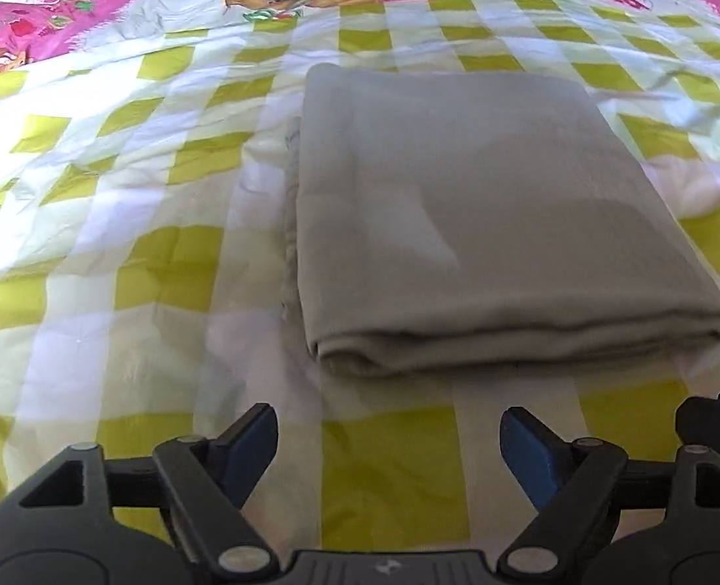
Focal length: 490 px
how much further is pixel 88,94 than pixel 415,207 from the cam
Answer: About 21.8 centimetres
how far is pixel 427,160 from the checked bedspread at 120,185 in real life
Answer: About 21.6 centimetres
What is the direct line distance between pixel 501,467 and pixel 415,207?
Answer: About 12.0 centimetres
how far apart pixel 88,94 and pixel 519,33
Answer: About 47.2 centimetres
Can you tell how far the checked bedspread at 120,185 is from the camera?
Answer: About 31.4 centimetres
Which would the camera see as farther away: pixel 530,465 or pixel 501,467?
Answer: Pixel 501,467
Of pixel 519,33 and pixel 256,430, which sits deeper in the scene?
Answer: Pixel 519,33
